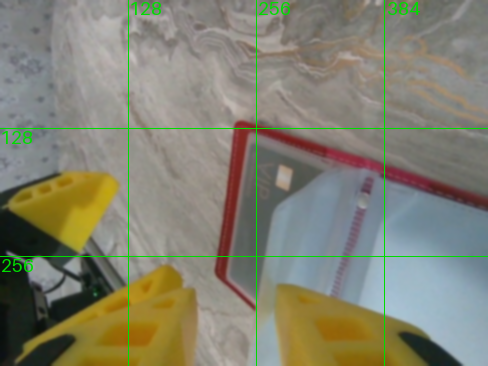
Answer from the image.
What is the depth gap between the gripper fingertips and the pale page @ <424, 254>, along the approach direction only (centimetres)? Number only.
2.2
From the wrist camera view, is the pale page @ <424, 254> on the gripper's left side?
Nope.
